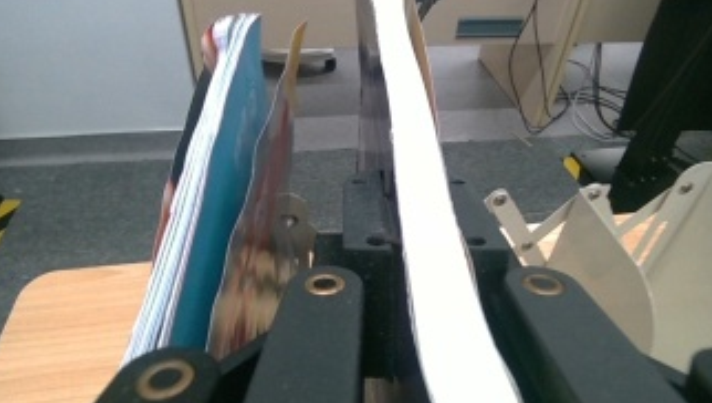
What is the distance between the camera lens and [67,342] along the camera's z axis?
1.247 feet

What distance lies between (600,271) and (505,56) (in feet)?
4.929

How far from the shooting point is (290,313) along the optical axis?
66mm

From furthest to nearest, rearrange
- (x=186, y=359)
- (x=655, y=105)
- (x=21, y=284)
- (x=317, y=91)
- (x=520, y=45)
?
(x=317, y=91) → (x=520, y=45) → (x=655, y=105) → (x=21, y=284) → (x=186, y=359)

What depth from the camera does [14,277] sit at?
1190mm

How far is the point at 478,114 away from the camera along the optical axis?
5.985 ft

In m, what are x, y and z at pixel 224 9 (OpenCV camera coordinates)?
(-0.369, -0.537, 1.315)

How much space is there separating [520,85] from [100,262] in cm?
146.4

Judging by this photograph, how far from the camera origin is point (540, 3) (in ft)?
4.736

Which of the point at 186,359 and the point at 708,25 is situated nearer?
the point at 186,359

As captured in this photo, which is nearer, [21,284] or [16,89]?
[21,284]

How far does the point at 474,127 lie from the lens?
1754 millimetres

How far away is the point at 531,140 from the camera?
1.717 metres

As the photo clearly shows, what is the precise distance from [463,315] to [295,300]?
2.4 cm

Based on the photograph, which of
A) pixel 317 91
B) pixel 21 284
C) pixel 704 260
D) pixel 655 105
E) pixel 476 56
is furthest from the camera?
pixel 476 56

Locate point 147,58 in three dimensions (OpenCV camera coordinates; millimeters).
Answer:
(-610, -416, 1370)

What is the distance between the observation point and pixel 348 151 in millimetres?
1624

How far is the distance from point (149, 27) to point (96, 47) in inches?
6.52

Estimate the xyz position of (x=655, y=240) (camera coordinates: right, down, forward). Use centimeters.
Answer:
(22.9, 2.9, 36.6)

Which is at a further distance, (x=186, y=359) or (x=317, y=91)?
(x=317, y=91)

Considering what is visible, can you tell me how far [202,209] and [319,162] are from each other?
1.471 metres

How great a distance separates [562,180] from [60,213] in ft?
5.056

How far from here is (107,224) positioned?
1.340 m
